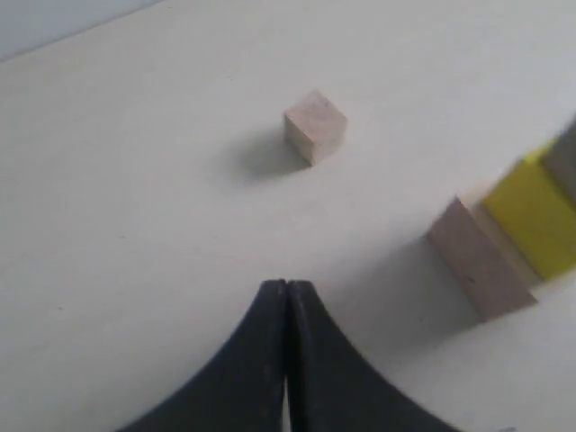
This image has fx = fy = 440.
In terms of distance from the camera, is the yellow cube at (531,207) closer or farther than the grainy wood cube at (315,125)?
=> closer
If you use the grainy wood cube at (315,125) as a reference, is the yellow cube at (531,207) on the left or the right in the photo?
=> right
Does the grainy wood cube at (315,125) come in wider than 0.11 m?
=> no
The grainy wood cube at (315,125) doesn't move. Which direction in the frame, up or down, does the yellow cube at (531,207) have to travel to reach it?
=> up
